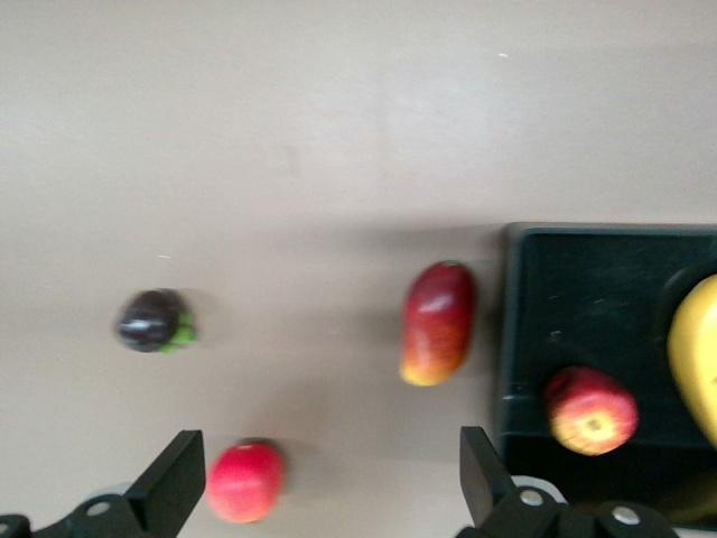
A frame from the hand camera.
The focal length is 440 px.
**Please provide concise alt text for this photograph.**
Several pieces of produce on a pale surface and in a dark tray, viewed from a robotic gripper.

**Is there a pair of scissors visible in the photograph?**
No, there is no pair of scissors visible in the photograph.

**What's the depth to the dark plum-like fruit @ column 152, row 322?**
41.7 cm

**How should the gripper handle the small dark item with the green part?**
It should grasp the dark, rounded body gently, avoiding excessive pressure and taking care not to pull on the green part.

